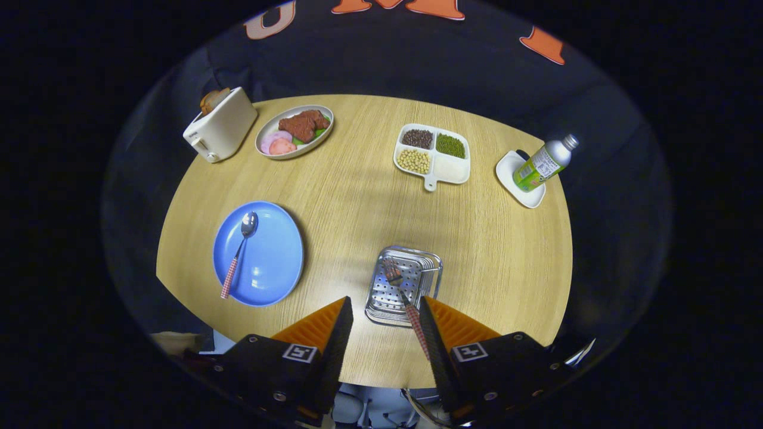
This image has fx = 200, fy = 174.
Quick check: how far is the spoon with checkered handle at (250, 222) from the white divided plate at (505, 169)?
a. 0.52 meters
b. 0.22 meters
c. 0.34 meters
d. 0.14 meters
a
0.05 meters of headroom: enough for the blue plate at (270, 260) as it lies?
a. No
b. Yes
b
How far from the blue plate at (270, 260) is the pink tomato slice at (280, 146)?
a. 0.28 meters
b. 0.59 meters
a
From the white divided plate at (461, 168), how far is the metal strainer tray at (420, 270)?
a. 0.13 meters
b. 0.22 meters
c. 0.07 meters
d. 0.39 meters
b
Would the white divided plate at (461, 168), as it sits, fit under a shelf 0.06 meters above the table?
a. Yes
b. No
a
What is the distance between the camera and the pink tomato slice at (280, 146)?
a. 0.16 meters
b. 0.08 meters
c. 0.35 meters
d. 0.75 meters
c
